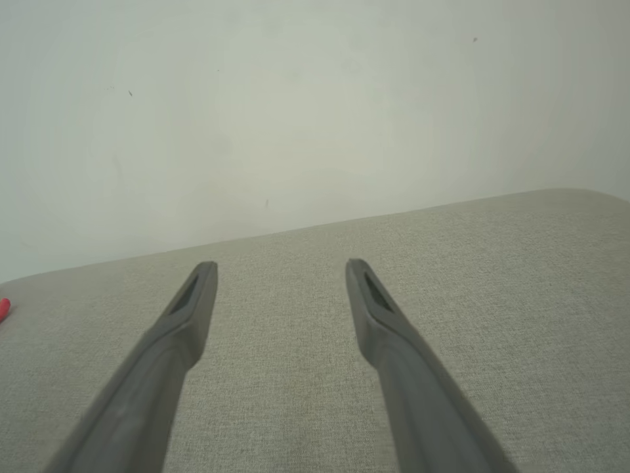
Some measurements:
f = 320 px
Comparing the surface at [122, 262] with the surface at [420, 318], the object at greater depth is the surface at [122, 262].
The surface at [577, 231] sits 34.0 centimetres from the camera.
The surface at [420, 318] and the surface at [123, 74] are 60.0 centimetres apart.
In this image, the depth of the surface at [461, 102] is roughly 54.3 centimetres.
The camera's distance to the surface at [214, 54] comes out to 52.4 centimetres.
